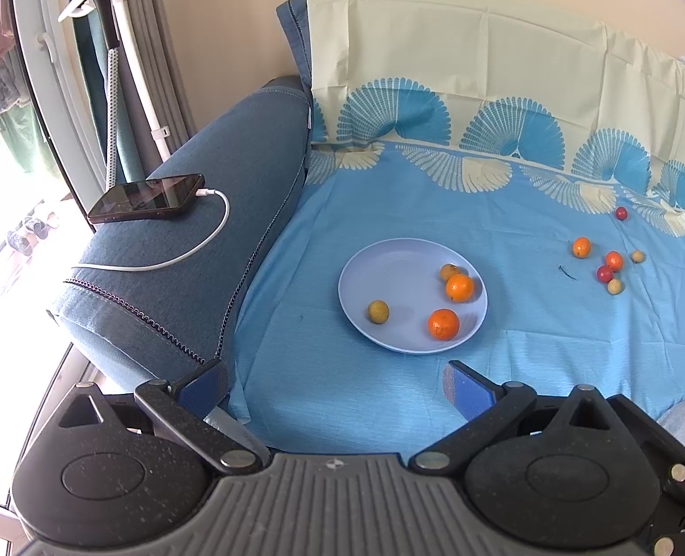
Prompt: So how far away from us is the spot at (510,88) in this picture (cm)?
Response: 58.7 centimetres

Prompt: Compare the depth of the small dark scrap at (568,273) and the spot at (540,72); which is closer to the camera?
Response: the small dark scrap at (568,273)

Prompt: How far does the small dark scrap at (568,273) sit from the spot at (540,72) (cm)?
Response: 47.6 centimetres

Prompt: What's the 3D distance the spot at (70,224) to the spot at (134,70) (cm)?
Response: 65.5 centimetres

